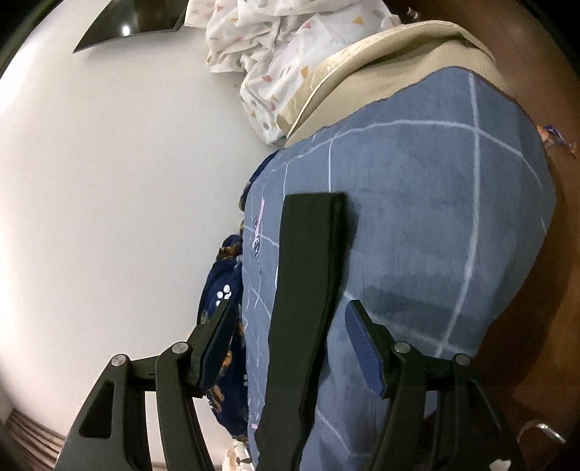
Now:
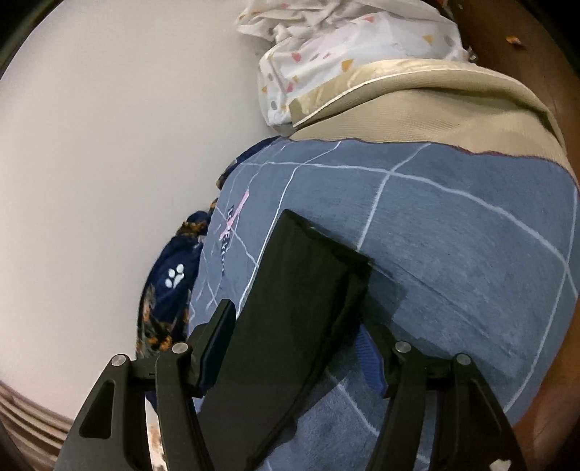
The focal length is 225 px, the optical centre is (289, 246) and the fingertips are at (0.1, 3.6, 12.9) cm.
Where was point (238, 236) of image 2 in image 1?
[265, 236]
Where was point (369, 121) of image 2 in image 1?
[332, 109]
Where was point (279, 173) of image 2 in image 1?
[279, 174]
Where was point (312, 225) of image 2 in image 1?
[304, 196]
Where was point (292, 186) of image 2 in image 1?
[289, 178]
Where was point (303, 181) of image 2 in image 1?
[293, 171]
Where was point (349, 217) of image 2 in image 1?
[321, 178]
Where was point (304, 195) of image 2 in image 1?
[296, 179]
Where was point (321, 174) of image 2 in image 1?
[302, 161]
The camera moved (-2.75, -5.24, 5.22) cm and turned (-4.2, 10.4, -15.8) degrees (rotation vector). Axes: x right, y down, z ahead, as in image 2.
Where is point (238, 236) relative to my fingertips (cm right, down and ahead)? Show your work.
In image 1: (265, 236)
Lens distortion: small
With the camera's turn undone = (265, 236) rotated by (4.2, -10.4, 15.8) degrees = (229, 207)
Shift in y = 207 - 236 = -29 px
Pixels from centre = 207 - 246 = -39 px
Depth = (focal length * move down - pixels from centre * move ahead) / shift = (225 * (-5.24) - (-39) * 5.22) / (-29) = (-1179 - (-203.58)) / (-29) = -975.42 / (-29) = 33.6 cm
Right of the camera = (x - centre x) * depth / focal length = (238 - 289) * 33.6 / 225 = -7.6 cm
Down from the camera = (y - centre y) * depth / focal length = (236 - 246) * 33.6 / 225 = -1.5 cm
From the fingertips = (right, down, depth) - fingertips = (-7.6, -1.5, 33.6) - (0.1, 3.6, 12.9) = (-7.7, -5.1, 20.7) cm
If I closed now, would that point be between the fingertips? no
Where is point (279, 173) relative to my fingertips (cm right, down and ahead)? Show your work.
In image 1: (279, 174)
Lens distortion: small
With the camera's turn undone = (279, 174) rotated by (4.2, -10.4, 15.8) degrees = (260, 148)
Shift in y = 148 - 173 = -25 px
Pixels from centre = 148 - 246 = -98 px
Depth = (focal length * move down - pixels from centre * move ahead) / shift = (225 * (-5.24) - (-98) * 5.22) / (-25) = (-1179 - (-511.56)) / (-25) = -667.44 / (-25) = 26.7 cm
Right of the camera ~ -1.2 cm
Down from the camera ~ -9.0 cm
From the fingertips = (right, down, depth) - fingertips = (-1.2, -9.0, 26.7) - (0.1, 3.6, 12.9) = (-1.3, -12.6, 13.8) cm
If I closed now, would that point be between the fingertips? no
